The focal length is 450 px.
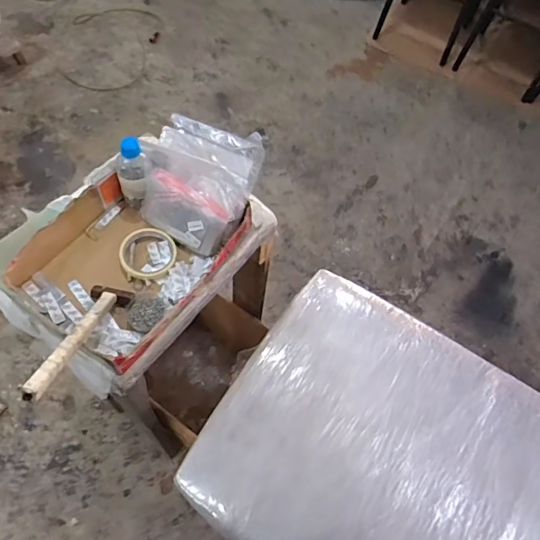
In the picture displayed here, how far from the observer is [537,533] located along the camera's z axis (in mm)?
733

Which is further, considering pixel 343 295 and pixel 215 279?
pixel 343 295

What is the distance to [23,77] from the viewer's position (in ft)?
7.338

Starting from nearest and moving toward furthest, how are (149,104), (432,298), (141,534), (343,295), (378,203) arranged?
(343,295) → (141,534) → (432,298) → (378,203) → (149,104)

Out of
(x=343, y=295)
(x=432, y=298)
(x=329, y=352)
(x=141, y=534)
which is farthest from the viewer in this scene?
(x=432, y=298)

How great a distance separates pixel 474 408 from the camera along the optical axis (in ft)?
2.712

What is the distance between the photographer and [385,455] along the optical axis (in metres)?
0.768

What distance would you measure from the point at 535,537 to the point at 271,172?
1.649m

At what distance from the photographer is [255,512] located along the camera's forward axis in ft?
2.378

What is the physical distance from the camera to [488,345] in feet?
5.069

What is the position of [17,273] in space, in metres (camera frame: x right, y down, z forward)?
(-0.379, 0.006, 0.675)

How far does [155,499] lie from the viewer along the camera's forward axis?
4.276 ft

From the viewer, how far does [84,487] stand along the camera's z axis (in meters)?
1.303

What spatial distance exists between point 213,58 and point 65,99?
0.825 metres

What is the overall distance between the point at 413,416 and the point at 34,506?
1104 millimetres

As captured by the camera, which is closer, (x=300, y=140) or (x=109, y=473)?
(x=109, y=473)

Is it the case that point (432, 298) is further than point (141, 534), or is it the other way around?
point (432, 298)

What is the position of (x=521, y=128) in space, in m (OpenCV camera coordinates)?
(1.359, -0.766, 2.436)

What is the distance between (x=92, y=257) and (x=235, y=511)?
47.4 centimetres

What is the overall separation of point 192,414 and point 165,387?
110mm

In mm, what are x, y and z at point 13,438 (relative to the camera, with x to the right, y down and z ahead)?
(-765, 501, 1349)

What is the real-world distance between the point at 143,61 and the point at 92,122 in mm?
534

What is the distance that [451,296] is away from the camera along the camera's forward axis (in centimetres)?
169.1
